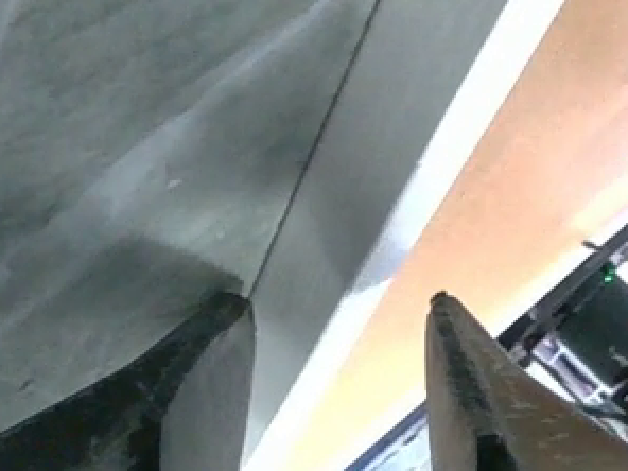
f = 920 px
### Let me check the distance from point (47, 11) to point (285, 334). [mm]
around 93 millimetres

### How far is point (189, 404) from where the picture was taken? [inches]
around 4.3 inches

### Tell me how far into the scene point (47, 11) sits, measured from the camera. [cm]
around 7.1 centimetres

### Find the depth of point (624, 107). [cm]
around 29.1 centimetres

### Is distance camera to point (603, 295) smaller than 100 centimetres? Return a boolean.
true

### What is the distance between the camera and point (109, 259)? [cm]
around 11.1 centimetres

